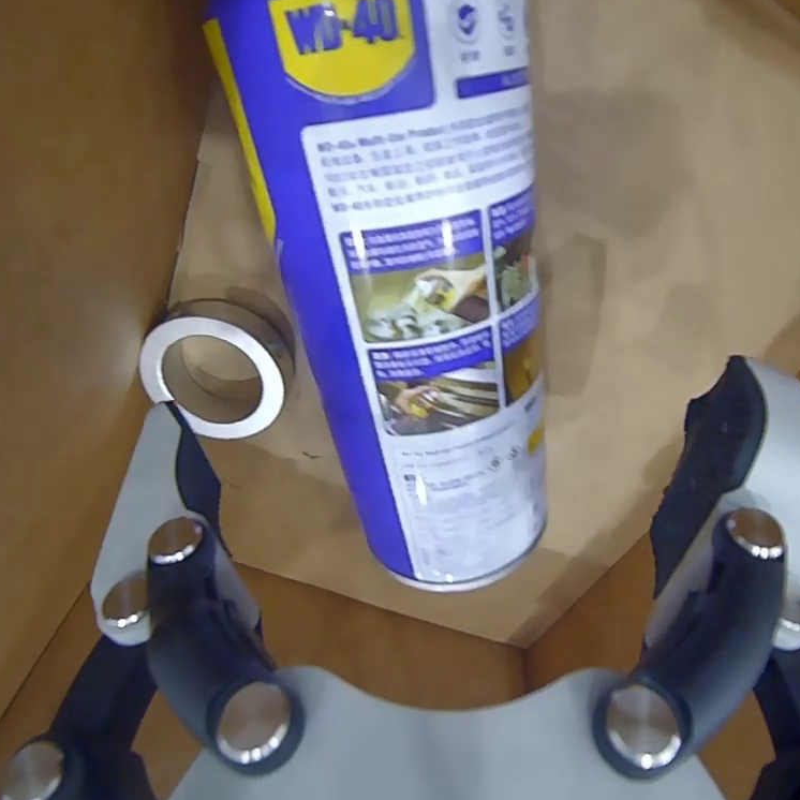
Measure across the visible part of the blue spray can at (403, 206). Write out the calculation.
True size ≈ 5.9 cm
Endpoints: (260, 213), (535, 200)
Apparent size = sqrt((535 - 260)^2 + (213 - 200)^2) = 275 px
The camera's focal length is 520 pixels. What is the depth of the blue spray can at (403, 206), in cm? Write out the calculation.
Distance from the camera = focal length * true size / apparent size = 520 * 5.9 / 275 = 11.2 cm
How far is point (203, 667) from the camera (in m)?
0.065
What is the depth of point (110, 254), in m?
0.122
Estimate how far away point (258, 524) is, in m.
0.234
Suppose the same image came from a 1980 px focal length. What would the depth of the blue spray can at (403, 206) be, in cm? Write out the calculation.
Distance from the camera = focal length * true size / apparent size = 1980 * 5.9 / 275 = 42.5 cm
